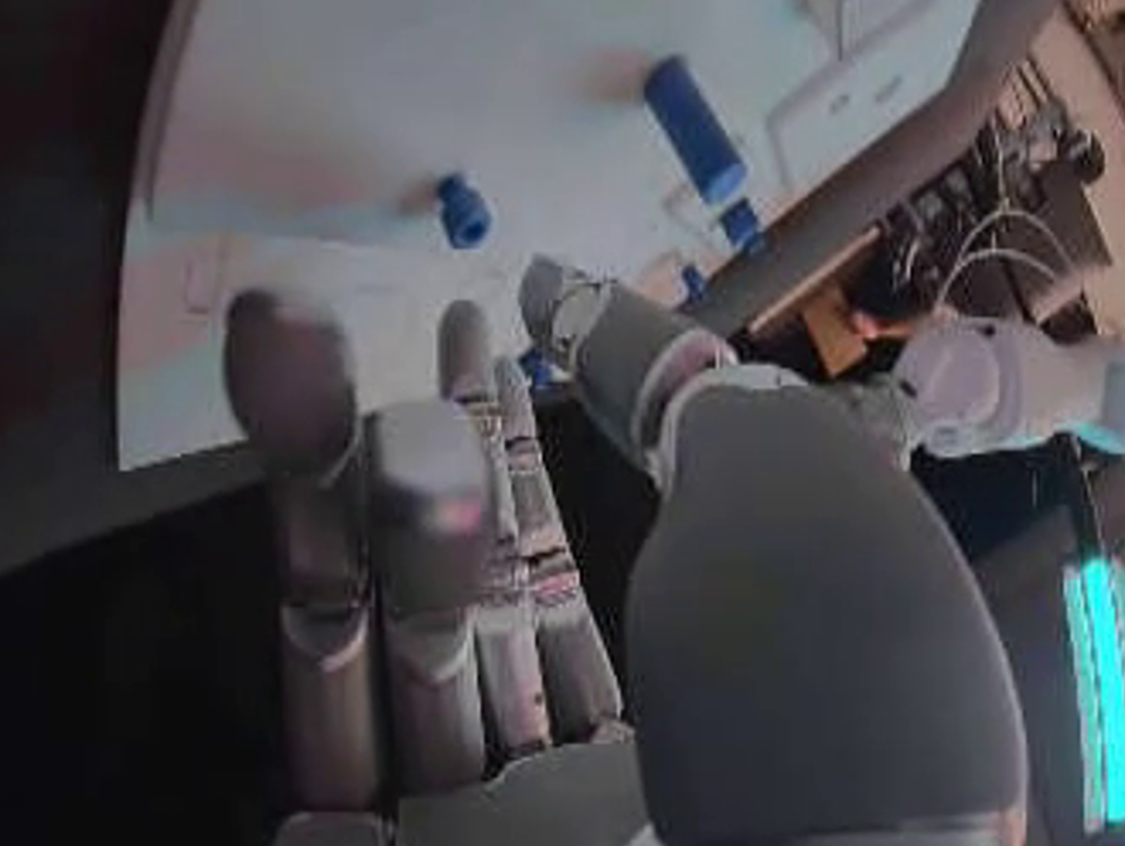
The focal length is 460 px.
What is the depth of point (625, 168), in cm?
18.0
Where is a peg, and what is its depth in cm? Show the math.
Pixel: (690, 114)
Edges: (655, 67), (733, 199)
Apparent span = sqrt((733 - 655)^2 + (199 - 67)^2) = 153 px
True span: about 4.5 cm
Distance = focal length * true span / apparent span = 460 * 4.5 / 153 = 13.5 cm
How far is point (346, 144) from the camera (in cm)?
9.2
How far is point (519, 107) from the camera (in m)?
0.119
